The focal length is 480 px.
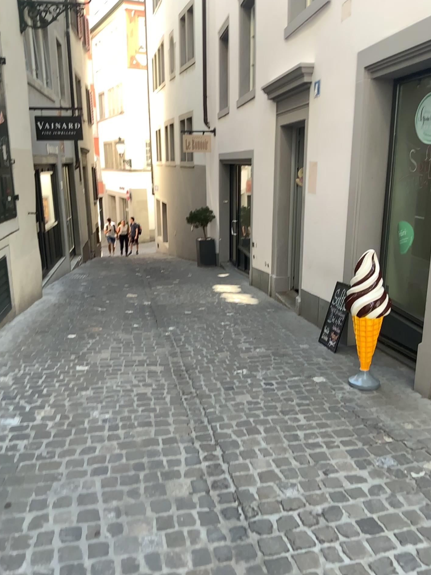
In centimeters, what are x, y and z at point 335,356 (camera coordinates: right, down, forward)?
(101, 58, 408)

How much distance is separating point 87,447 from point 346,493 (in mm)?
1348

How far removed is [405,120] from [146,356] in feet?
9.77

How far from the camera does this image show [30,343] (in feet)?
15.1

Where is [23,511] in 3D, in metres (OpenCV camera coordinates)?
(-0.83, 0.97, 2.10)

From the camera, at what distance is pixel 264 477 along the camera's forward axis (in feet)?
7.59

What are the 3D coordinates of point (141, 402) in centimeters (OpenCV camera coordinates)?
(-49, 76, 322)

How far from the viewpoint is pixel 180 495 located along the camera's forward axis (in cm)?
219

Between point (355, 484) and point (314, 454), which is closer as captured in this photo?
point (355, 484)

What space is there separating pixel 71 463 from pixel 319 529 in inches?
49.3

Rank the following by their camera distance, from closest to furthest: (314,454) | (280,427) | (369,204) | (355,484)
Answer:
(355,484)
(314,454)
(280,427)
(369,204)

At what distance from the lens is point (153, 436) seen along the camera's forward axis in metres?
2.73

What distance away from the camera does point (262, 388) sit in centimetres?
343

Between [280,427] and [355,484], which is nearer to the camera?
[355,484]

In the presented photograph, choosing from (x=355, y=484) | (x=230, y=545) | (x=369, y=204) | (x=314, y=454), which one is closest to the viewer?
(x=230, y=545)

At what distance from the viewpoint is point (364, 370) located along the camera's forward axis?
135 inches

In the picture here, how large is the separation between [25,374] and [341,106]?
353cm

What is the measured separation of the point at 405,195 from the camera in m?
4.16

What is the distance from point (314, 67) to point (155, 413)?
148 inches

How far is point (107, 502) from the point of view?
2144 millimetres

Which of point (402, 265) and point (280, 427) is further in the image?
point (402, 265)

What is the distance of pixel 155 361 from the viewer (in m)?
4.11

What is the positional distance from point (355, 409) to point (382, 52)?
2.55 m
